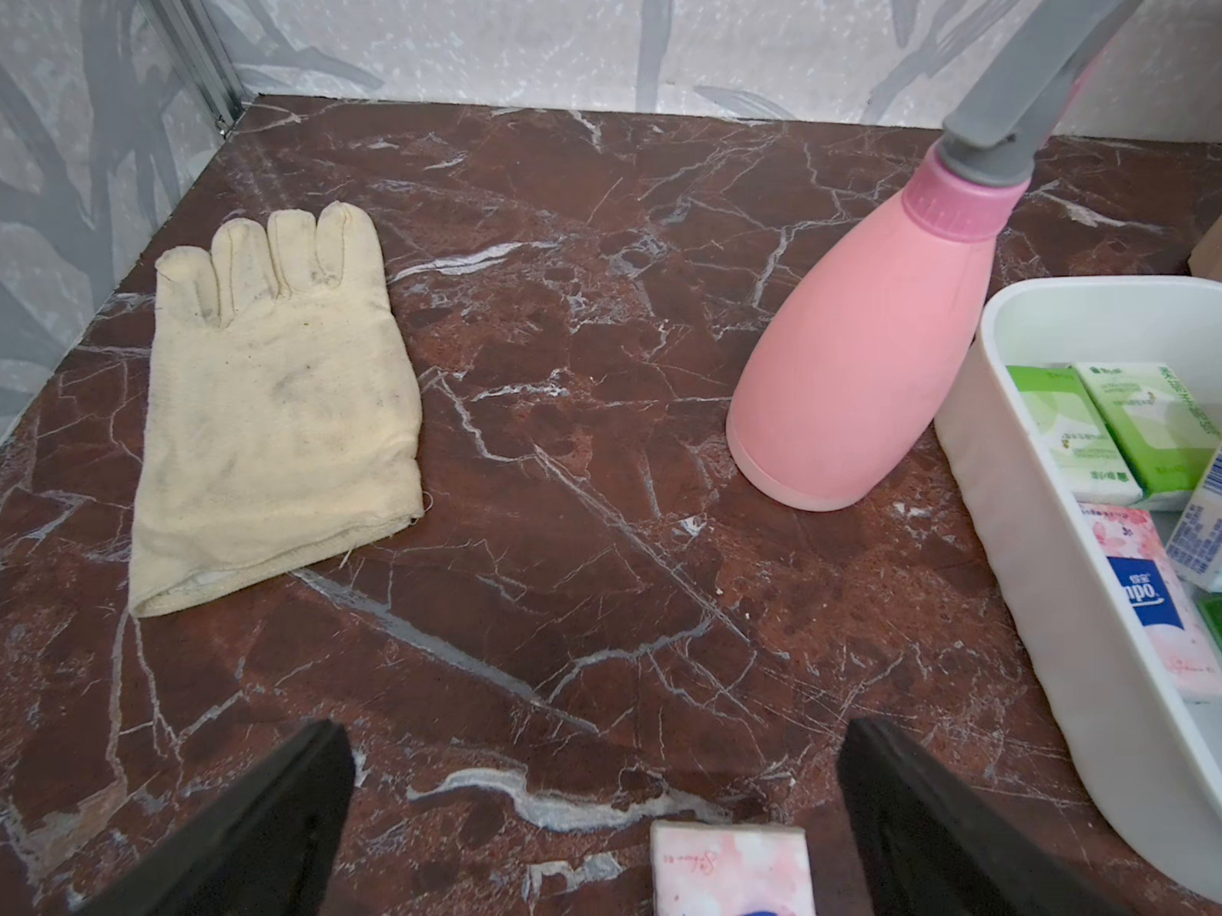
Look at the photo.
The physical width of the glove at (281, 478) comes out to 14.6 cm.
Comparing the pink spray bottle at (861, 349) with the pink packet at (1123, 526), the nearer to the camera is the pink spray bottle.
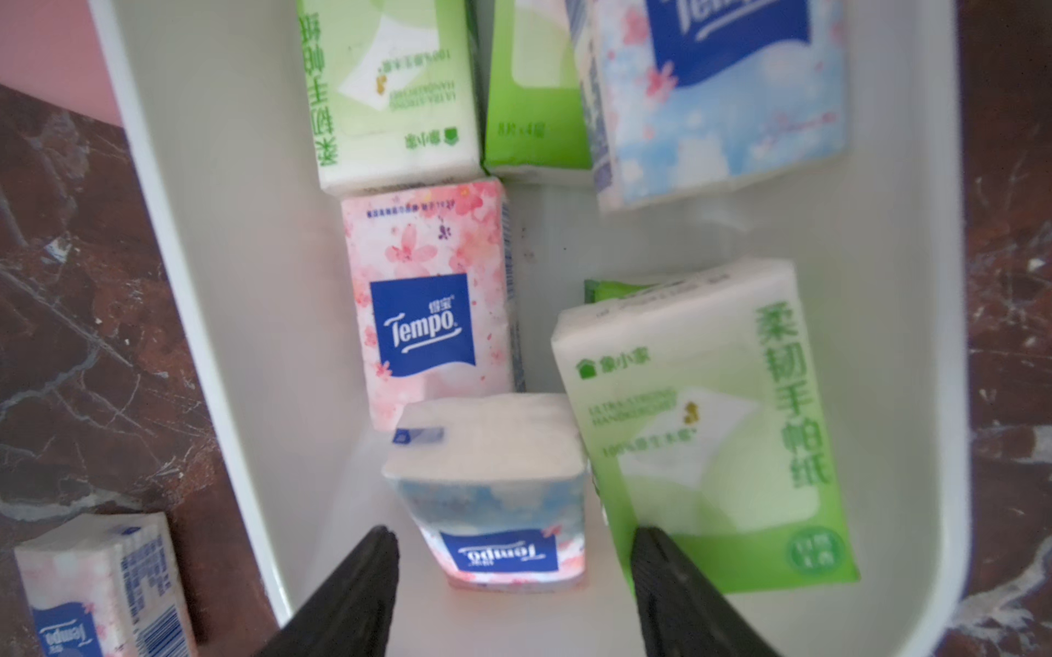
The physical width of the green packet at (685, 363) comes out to 5.2 cm.
